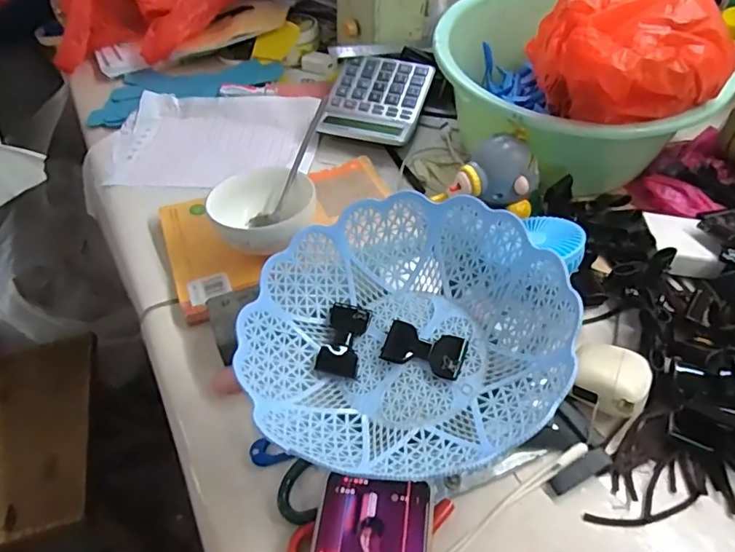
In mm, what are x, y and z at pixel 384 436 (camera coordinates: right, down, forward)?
(13, 119, 389)

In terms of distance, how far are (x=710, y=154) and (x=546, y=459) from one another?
43.8cm

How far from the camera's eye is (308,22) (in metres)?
0.873

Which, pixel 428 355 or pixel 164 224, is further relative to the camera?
pixel 164 224

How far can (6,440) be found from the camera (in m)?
0.706

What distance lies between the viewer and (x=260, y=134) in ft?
2.378

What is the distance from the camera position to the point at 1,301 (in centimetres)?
82.1

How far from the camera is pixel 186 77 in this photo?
84.7 cm

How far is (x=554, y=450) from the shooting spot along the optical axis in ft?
1.295

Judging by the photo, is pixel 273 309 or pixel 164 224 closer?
pixel 273 309

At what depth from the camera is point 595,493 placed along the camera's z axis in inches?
14.75

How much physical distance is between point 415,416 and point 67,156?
2.882ft

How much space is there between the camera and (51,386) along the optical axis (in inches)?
29.98

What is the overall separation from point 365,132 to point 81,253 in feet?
2.246

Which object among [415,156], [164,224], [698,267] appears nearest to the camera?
[698,267]

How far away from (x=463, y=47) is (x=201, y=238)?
15.61 inches

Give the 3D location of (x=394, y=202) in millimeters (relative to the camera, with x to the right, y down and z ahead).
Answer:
(24, -64, 461)

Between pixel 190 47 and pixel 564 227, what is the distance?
69.3 cm

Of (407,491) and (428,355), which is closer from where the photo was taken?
(407,491)

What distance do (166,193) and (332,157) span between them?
0.707ft

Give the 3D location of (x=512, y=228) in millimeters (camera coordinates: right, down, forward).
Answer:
(118, -39, 426)

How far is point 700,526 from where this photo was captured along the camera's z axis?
35.8 cm

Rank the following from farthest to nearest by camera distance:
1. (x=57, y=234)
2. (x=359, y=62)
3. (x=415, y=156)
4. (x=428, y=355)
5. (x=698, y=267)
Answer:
(x=57, y=234), (x=359, y=62), (x=415, y=156), (x=698, y=267), (x=428, y=355)
